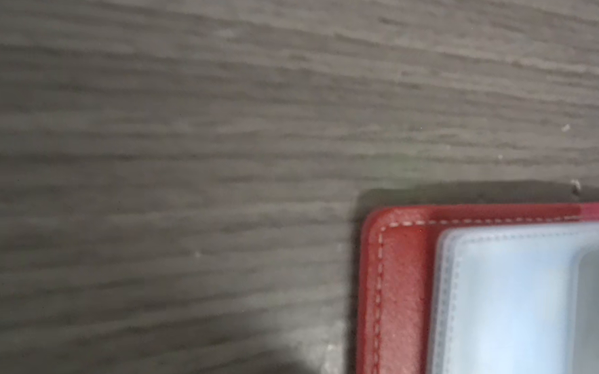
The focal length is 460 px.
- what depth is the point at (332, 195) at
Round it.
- approximately 9 cm
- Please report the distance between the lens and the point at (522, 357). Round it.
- approximately 10 cm
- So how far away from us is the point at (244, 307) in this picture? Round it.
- approximately 8 cm
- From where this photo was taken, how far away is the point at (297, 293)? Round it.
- approximately 9 cm
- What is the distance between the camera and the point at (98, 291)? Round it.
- approximately 7 cm
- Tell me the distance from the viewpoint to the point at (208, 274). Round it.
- approximately 8 cm
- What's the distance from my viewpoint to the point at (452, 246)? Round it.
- approximately 9 cm
